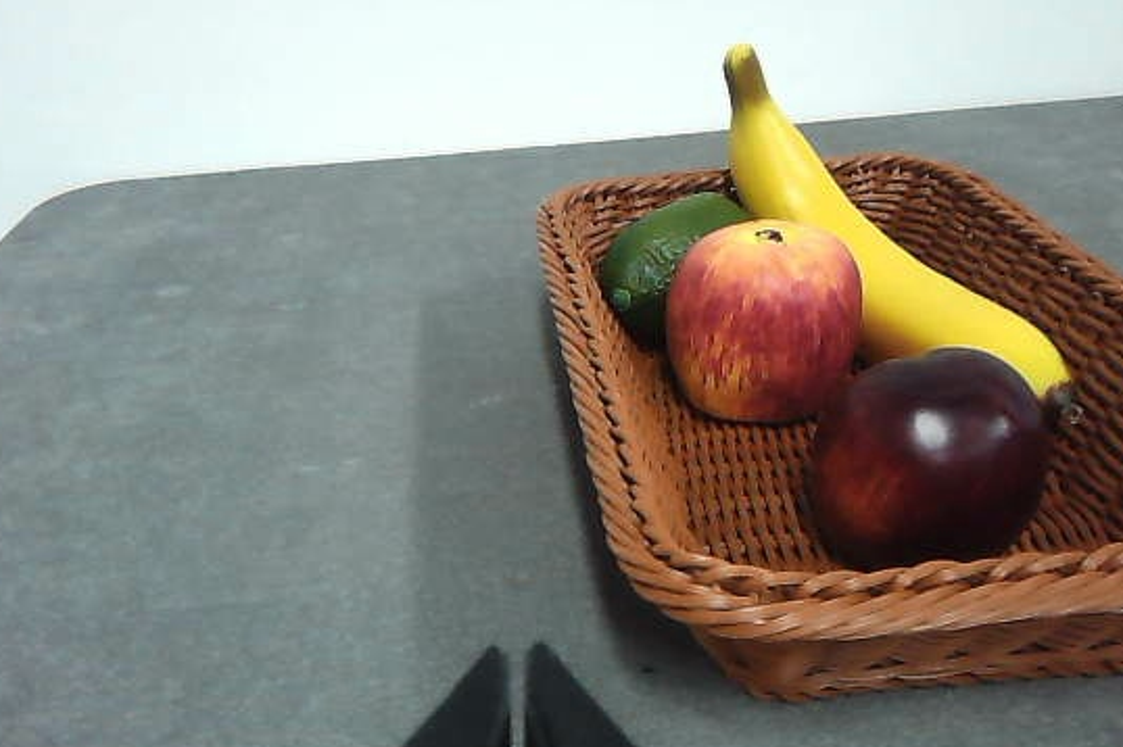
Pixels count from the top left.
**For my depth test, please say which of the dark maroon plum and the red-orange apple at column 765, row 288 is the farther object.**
red-orange apple

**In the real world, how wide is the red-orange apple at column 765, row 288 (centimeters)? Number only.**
6.6

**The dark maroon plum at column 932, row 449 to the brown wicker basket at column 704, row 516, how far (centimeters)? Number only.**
8.0

